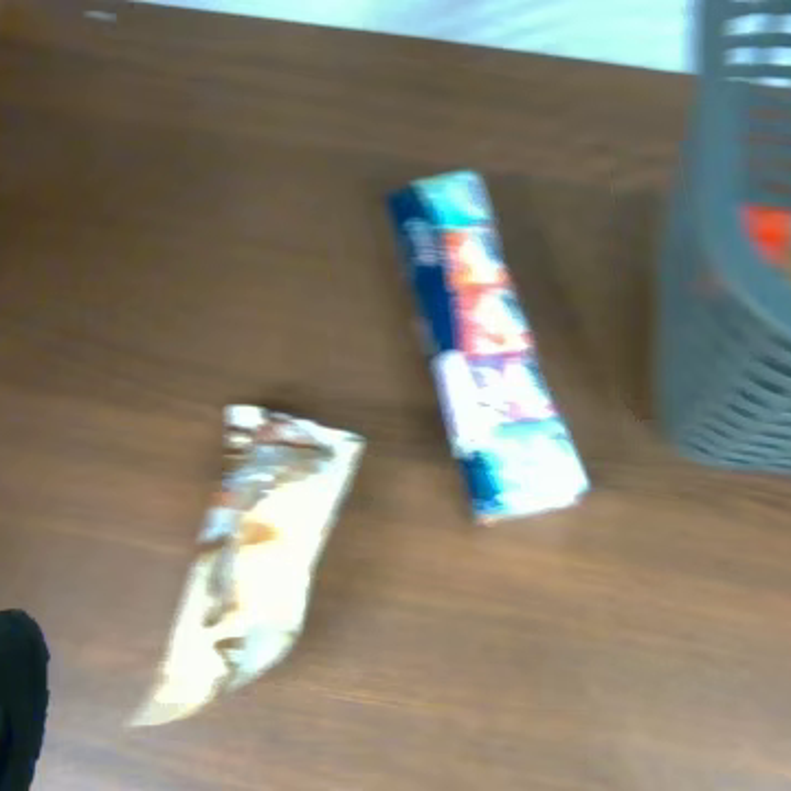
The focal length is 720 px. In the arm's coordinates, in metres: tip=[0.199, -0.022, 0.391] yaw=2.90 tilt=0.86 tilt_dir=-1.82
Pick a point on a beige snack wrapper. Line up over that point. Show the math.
Beige snack wrapper: at (288, 458)
Where the gripper would land: (458, 689)
Gap right in the picture ≈ -0.116 m
Gap up in the picture ≈ 0.139 m
Picture right, in the arm's axes = (cos(yaw), sin(yaw)) = (cos(2.90), sin(2.90)) = (-0.971, 0.239)
Picture up, in the arm's axes = (-sin(yaw), cos(yaw)) = (-0.239, -0.971)
Move = gap right × picture right + gap up × picture up = -0.116 × (-0.971, 0.239) + 0.139 × (-0.239, -0.971) = (0.079, -0.163) m
Goal = tip + move = (0.199, -0.022) + (0.079, -0.163) = (0.278, -0.185) m
Length of the move = √(0.079² + (-0.163)²) = 0.181 m
Lined up already (within 0.02 m)? 0.181 ≥ 0.02, so no
